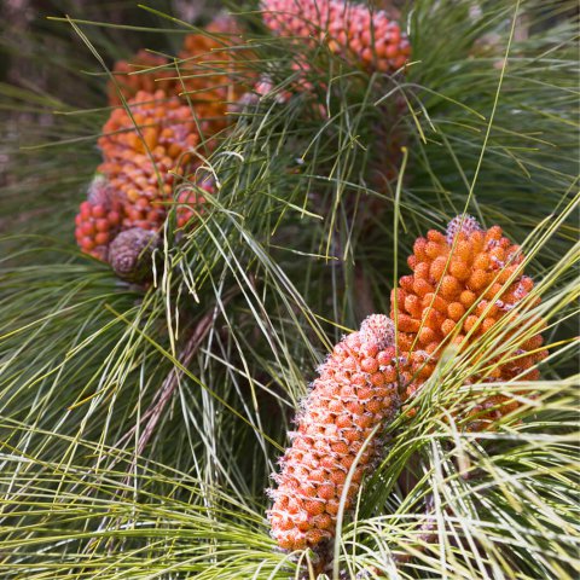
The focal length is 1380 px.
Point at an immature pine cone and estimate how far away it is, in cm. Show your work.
Pixel: (334, 435)
Edge pixels: (288, 549), (384, 317)
Size in pixels = sqrt((384 - 288)^2 + (549 - 317)^2) = 251 px
Physical size ≈ 10.3 cm
Distance from the camera = focal length * physical size / size in pixels = 1380 * 10.3 / 251 = 56.6 cm
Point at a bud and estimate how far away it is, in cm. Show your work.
Pixel: (133, 255)
Edge pixels: (128, 280), (138, 227)
Size in pixels = sqrt((138 - 128)^2 + (280 - 227)^2) = 54 px
Physical size ≈ 2.7 cm
Distance from the camera = focal length * physical size / size in pixels = 1380 * 2.7 / 54 = 69.0 cm
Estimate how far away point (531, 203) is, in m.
0.790
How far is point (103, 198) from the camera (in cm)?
73.5
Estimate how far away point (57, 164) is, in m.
0.881
